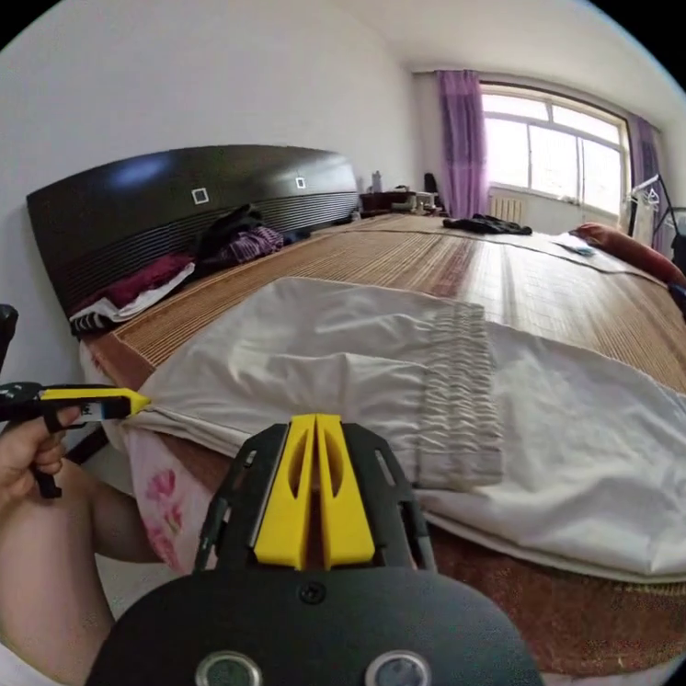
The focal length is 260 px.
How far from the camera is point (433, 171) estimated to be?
4319 mm

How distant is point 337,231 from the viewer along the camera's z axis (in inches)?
56.11

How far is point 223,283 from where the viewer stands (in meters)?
0.79

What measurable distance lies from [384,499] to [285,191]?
2.12 m

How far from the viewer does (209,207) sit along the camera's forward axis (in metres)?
1.31

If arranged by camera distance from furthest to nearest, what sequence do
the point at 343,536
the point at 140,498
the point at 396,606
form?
1. the point at 140,498
2. the point at 343,536
3. the point at 396,606

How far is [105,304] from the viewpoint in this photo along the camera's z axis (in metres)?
0.60

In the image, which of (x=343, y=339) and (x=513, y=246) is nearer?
(x=343, y=339)

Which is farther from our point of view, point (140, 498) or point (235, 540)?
point (140, 498)

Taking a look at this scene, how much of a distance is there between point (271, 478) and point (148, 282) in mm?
906

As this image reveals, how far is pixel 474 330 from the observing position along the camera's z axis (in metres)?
0.34

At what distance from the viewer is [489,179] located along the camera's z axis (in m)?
3.87

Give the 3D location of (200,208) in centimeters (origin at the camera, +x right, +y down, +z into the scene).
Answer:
(-77.1, -80.0, 126.9)

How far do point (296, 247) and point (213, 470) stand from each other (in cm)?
107.4

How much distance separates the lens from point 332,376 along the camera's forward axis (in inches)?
11.81

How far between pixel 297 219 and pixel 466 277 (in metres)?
1.63

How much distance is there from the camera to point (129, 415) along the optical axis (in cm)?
26.6

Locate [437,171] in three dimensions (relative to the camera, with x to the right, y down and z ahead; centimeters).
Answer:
(179.6, -321.7, 427.3)

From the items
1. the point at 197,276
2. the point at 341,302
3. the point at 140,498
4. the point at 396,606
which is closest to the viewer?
the point at 396,606

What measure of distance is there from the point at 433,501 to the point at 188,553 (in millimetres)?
249

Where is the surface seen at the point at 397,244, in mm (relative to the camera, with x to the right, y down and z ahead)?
(220, -393, 1013)

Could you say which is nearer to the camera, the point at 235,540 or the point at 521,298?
the point at 235,540

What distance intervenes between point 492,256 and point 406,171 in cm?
386.8
